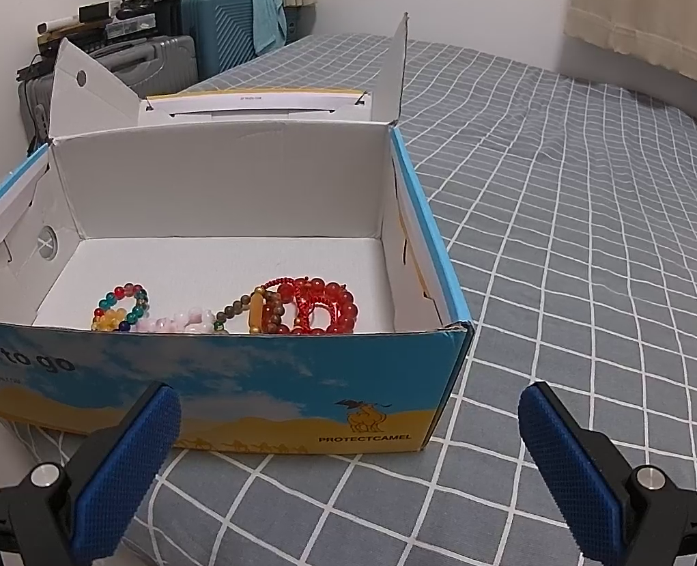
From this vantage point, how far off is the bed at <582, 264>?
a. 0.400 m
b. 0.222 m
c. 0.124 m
a

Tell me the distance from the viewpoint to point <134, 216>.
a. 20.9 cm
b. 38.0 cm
b

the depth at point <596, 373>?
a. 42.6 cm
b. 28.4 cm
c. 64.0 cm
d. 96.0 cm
b

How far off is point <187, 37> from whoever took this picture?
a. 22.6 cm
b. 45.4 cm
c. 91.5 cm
c

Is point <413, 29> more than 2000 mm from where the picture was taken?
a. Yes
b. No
b

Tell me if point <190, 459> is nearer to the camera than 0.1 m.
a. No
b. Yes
a

